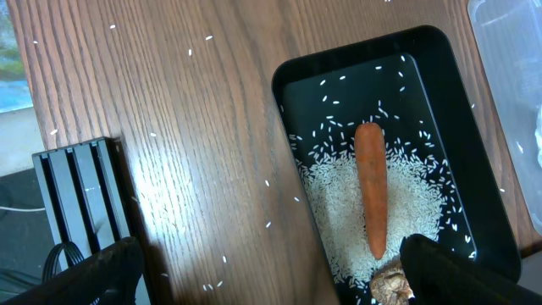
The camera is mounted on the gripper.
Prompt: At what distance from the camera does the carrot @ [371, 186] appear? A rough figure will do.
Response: The depth is 27 cm.

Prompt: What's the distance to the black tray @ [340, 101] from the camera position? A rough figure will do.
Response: The black tray @ [340, 101] sits about 29 cm away.

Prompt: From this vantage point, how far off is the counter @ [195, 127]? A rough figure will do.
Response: Depth: 27 cm.

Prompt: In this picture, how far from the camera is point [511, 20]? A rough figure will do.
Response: Roughly 32 cm.

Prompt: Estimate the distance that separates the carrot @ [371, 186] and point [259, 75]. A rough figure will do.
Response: 16 cm

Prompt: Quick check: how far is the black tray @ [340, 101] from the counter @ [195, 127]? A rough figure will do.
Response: They're about 15 cm apart.

